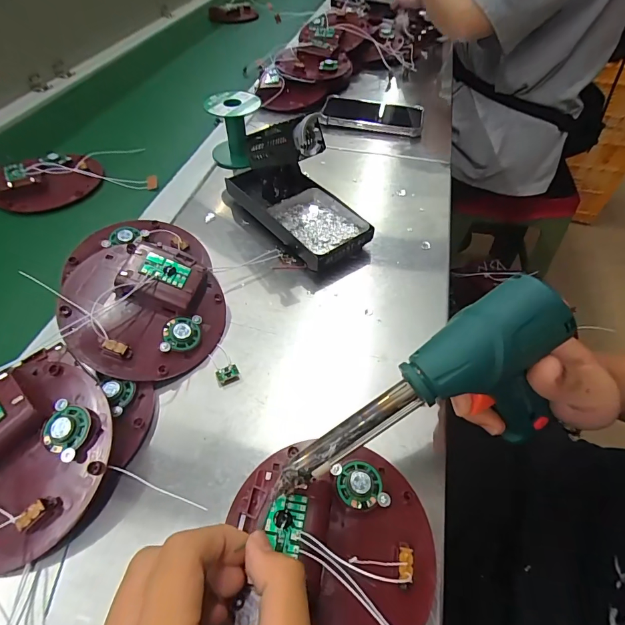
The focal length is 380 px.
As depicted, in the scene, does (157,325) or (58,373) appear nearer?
(58,373)

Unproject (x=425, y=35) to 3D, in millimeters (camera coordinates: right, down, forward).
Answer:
(239, -583, 800)

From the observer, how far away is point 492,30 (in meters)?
0.597

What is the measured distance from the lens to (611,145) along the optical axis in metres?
1.394

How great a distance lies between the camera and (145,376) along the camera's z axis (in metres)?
0.285

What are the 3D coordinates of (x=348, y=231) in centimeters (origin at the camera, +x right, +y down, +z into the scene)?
(3.7, -8.4, 39.1)

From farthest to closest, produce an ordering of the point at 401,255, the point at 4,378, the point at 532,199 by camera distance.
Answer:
the point at 532,199, the point at 401,255, the point at 4,378

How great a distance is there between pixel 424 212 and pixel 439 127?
1.502ft

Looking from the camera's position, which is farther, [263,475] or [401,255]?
[401,255]

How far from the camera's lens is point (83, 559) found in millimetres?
225

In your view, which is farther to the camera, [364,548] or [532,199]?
[532,199]

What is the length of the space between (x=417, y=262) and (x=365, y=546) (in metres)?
0.258

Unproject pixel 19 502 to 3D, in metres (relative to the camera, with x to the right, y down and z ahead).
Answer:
(-0.179, 0.116, 0.232)

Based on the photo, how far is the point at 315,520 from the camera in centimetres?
23.3

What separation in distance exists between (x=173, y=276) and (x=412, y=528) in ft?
0.816

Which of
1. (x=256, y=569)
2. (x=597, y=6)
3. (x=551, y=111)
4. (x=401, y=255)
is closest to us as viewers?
(x=256, y=569)

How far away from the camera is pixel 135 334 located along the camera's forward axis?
0.969 ft

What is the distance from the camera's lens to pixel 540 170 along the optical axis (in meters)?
0.845

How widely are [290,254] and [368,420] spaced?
22.1 centimetres

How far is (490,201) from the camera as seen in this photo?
90.6cm

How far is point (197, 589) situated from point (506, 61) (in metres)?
0.867

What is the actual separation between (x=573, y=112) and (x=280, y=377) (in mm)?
859

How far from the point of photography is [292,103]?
0.593 metres
